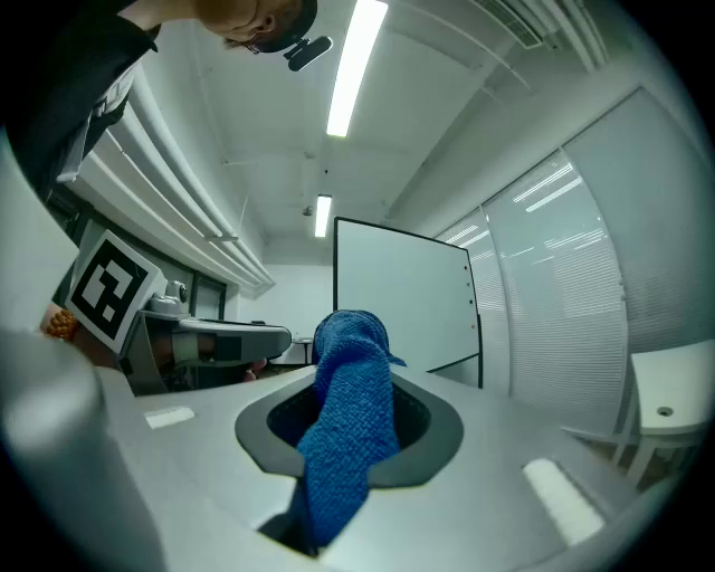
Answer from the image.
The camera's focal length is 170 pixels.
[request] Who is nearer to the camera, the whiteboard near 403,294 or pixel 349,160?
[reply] That's the whiteboard near 403,294.
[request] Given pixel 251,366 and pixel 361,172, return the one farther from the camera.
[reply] That's pixel 361,172.
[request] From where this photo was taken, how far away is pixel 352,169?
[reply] About 7.6 ft from the camera.
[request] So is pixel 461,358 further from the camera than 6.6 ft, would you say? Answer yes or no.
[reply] No
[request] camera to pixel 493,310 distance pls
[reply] Its depth is about 4.8 ft.
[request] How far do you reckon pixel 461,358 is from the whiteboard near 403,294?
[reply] Around 2.2 ft.
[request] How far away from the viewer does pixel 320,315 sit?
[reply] It's roughly 13.6 ft from the lens.
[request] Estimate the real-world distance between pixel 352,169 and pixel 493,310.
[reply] 8.7 ft
